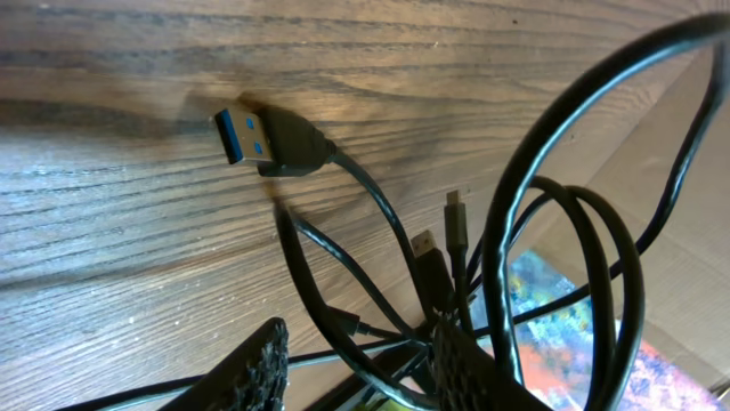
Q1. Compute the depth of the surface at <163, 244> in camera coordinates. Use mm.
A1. Approximately 107 mm

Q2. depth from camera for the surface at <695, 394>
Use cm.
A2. Approximately 77.5 cm

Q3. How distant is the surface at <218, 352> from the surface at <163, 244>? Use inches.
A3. Approximately 3.5 in

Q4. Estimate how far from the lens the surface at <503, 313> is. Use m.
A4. Approximately 0.094 m

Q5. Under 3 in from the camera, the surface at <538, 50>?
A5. Nope

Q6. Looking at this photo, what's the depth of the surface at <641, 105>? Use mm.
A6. Approximately 589 mm

